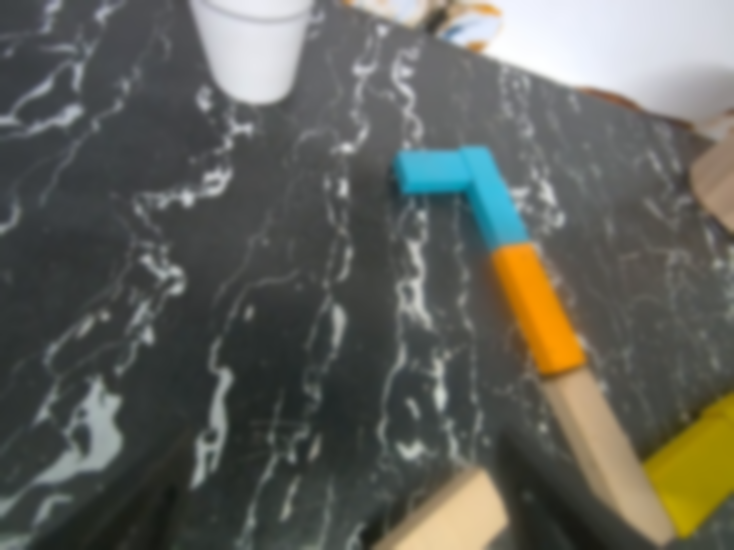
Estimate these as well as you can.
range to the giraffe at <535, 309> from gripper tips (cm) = 17.6
